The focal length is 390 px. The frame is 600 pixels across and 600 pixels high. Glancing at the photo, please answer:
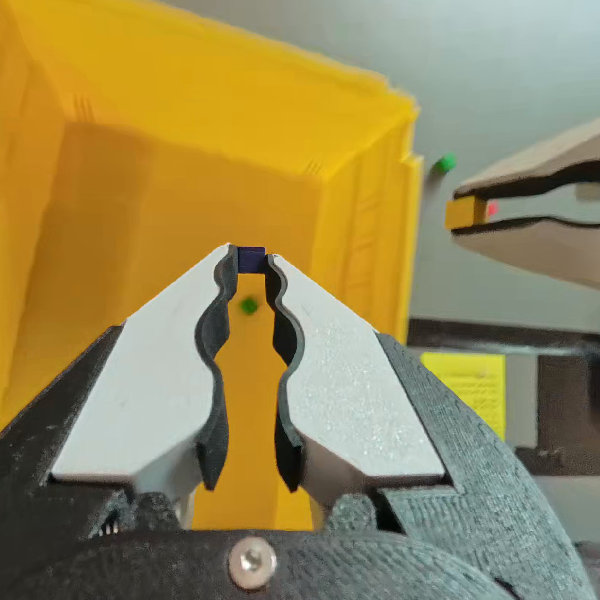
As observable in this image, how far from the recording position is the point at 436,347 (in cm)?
32.8

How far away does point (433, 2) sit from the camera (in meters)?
0.35

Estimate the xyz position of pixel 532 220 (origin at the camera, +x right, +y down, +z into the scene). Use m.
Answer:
(0.070, -0.025, 0.129)

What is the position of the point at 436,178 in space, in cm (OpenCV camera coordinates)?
(10.9, -10.1, 33.8)

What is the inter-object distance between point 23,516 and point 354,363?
0.215 feet

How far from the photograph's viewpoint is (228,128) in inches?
9.62

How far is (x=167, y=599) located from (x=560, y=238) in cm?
13.6

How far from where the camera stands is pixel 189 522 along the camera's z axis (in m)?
0.24

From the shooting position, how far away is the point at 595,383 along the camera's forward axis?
1.243 feet

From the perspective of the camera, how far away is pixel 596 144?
12.8 centimetres

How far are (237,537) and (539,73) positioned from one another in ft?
1.52

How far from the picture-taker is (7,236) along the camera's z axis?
0.20 meters

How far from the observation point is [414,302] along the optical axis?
0.32 m

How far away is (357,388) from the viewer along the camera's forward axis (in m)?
0.08

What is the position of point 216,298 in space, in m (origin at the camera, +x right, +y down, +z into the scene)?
(-0.024, 0.000, 0.105)
